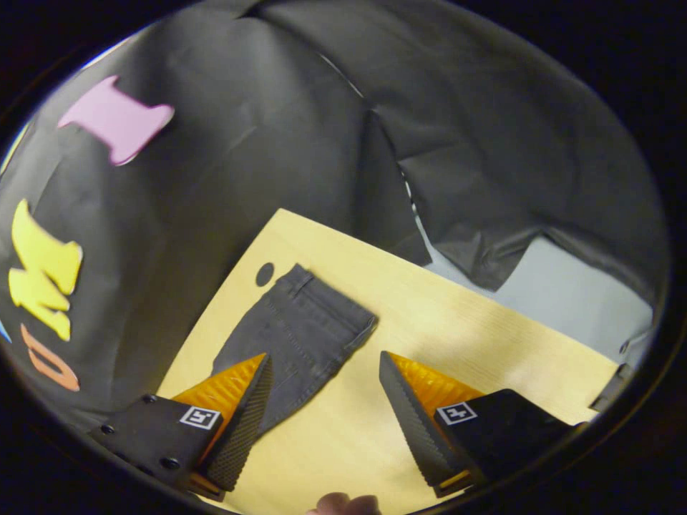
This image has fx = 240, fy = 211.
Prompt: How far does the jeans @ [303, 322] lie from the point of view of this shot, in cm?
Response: 26.2

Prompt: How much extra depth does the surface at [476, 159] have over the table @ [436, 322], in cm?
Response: 37.6

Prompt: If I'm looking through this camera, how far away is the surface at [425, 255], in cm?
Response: 104.4

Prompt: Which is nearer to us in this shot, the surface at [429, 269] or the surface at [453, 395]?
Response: surface at [453, 395]

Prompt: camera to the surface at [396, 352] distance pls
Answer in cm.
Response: 19.6

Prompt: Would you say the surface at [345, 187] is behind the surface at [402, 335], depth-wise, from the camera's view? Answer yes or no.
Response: Yes.

